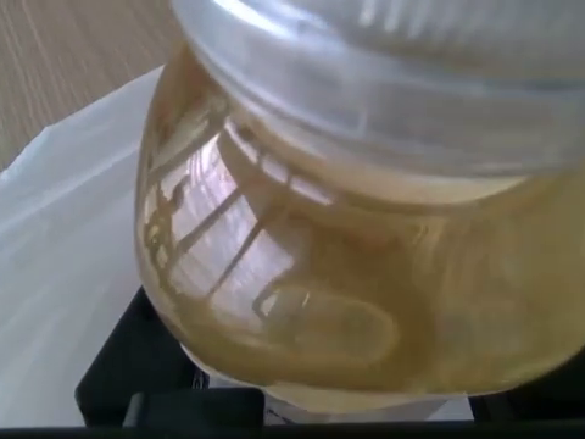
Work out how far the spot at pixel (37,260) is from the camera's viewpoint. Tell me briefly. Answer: Close to 17.9 centimeters.
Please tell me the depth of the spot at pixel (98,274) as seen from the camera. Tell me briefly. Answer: It's about 17.8 centimeters away.
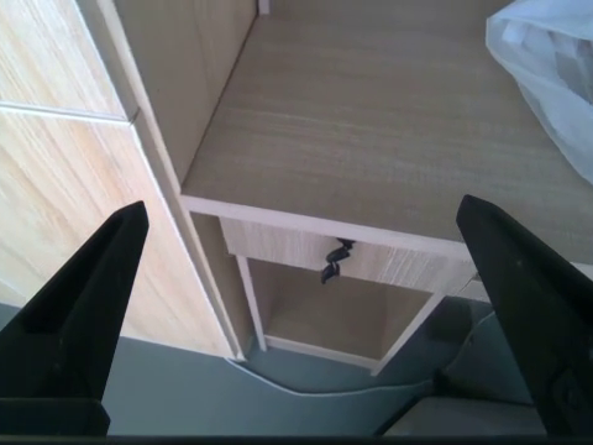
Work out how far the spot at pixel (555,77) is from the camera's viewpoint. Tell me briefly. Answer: Close to 43.2 centimeters.
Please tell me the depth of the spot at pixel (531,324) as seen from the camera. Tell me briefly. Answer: It's about 9.9 centimeters away.
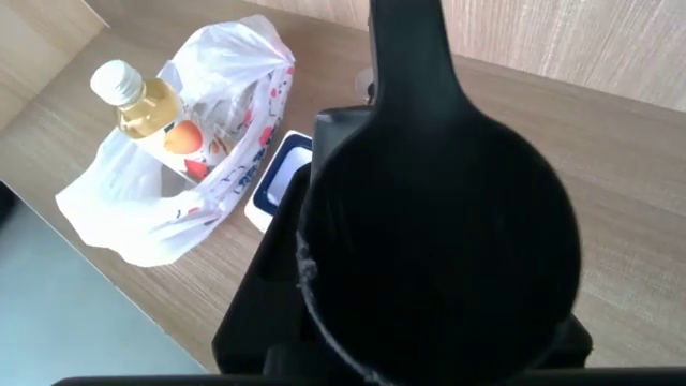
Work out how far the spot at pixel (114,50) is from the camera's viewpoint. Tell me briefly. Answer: Close to 65.8 centimeters.
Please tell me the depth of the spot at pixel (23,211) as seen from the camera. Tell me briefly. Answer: It's about 148.5 centimeters away.
